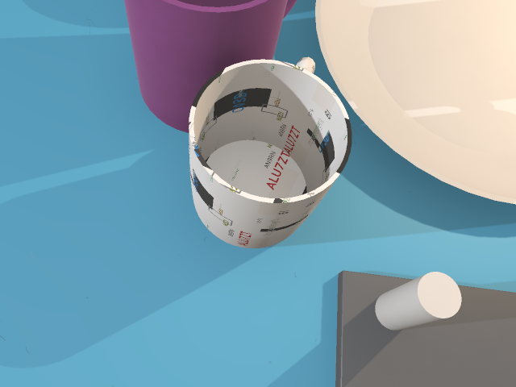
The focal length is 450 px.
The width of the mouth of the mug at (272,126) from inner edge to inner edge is 0.074 m.
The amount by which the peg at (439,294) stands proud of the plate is 0.053 m.
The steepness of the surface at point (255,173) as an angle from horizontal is 0 deg.
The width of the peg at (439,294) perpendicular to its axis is 0.022 m.
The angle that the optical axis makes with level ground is 66 deg.
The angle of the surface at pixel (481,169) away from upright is 69 deg.
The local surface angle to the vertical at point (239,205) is 0 deg.
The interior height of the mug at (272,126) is 0.076 m.
